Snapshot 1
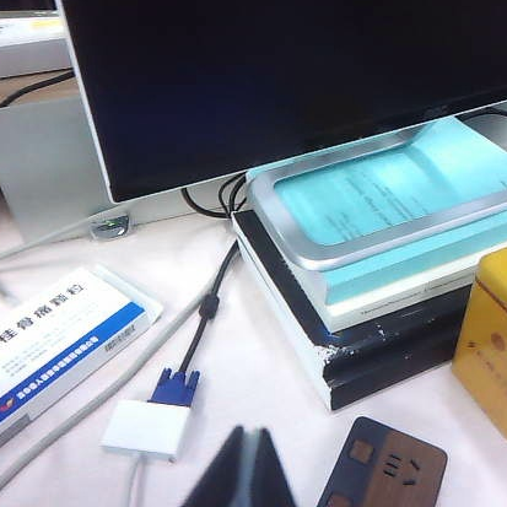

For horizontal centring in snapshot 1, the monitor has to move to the left.
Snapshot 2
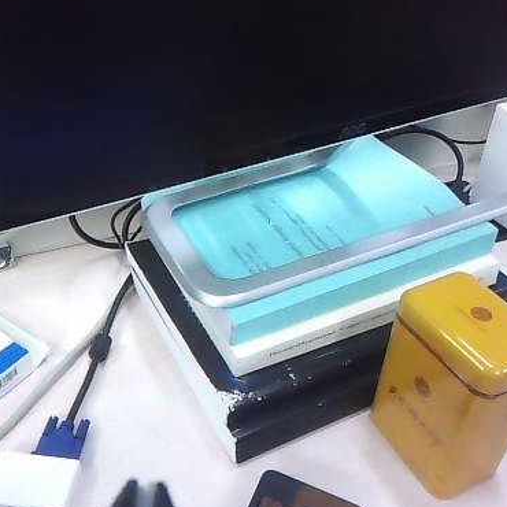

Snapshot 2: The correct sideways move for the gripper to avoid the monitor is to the right.
